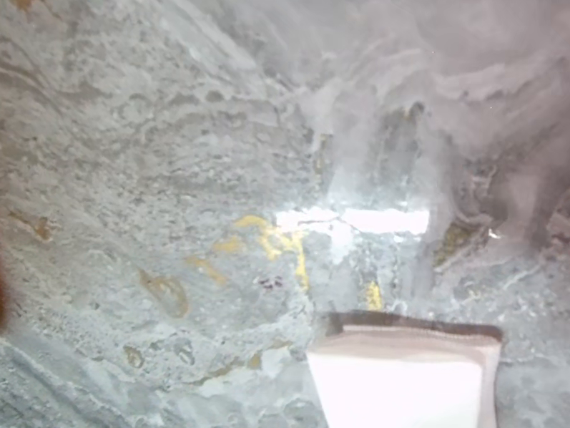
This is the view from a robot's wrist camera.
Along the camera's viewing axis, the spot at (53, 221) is 6.5 inches out.
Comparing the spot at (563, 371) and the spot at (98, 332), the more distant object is the spot at (98, 332).
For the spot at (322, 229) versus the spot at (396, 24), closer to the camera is the spot at (396, 24).
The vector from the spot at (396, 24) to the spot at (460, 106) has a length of 0.8 inches.
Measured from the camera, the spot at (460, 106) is 3.6 inches away.
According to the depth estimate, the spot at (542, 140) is 3.4 inches from the camera.
